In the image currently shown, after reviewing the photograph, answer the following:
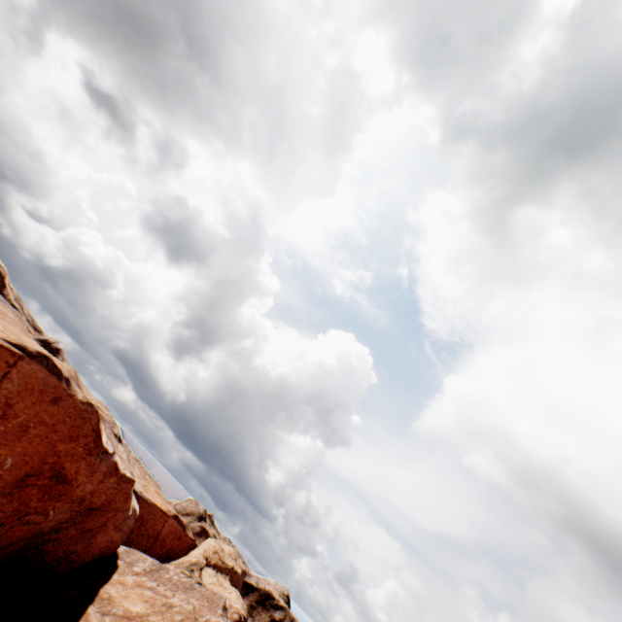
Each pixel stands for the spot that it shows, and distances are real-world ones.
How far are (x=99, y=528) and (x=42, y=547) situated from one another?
3141 mm

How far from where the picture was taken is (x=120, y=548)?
79.6 feet

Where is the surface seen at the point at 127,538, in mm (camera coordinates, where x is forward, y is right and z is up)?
(31500, -18555, -23084)

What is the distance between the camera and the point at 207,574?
33.7m

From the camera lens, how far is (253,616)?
132 ft

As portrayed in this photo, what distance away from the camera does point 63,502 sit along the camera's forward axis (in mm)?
15992

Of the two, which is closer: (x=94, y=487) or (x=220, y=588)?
(x=94, y=487)

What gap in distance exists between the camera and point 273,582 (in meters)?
47.9

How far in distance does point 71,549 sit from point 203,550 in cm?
2060

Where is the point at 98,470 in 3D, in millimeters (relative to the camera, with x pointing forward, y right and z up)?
(16766, -11448, -8619)

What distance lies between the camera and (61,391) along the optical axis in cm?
1299

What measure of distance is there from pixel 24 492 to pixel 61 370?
6426mm

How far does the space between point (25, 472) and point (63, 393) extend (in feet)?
13.3

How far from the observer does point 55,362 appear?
12.7 meters

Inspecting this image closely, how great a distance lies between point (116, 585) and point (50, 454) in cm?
1326

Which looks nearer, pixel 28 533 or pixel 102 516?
pixel 28 533

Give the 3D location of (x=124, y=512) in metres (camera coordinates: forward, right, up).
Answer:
(21.91, -13.11, -14.20)

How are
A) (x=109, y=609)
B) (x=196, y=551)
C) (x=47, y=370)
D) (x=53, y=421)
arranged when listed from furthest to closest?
(x=196, y=551), (x=109, y=609), (x=53, y=421), (x=47, y=370)

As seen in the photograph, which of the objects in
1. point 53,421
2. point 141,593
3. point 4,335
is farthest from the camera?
point 141,593

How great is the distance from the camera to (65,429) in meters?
13.8

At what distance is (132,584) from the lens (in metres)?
20.8

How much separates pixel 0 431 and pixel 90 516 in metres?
11.7

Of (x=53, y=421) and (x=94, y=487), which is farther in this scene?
(x=94, y=487)
